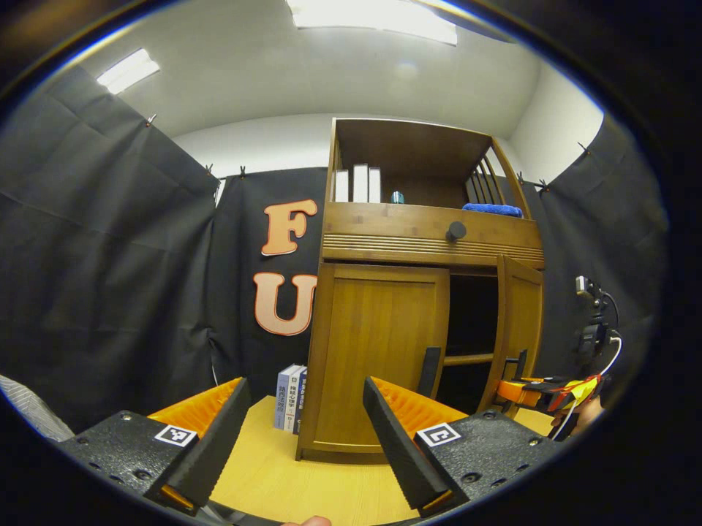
The point at 194,148 is how far from the camera?
Answer:
175.9 cm
Tell me whether the point at 373,311 is closer to the camera than the point at 438,112. Return a boolean.
Answer:
true
Which of the point at 413,137 or the point at 308,302 is the shorter distance from the camera?
Answer:
the point at 413,137
